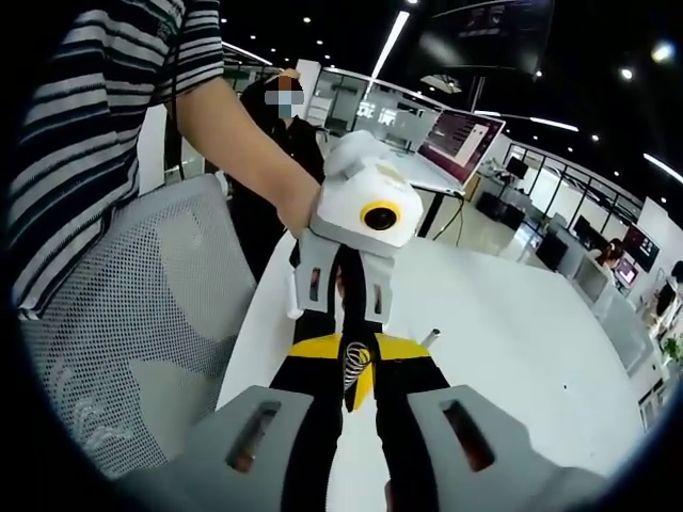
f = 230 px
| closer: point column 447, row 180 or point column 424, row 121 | point column 447, row 180 |
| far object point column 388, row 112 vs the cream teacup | not in the image |
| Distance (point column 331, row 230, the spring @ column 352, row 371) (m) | 0.101 |
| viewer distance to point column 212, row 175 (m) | 0.225 |
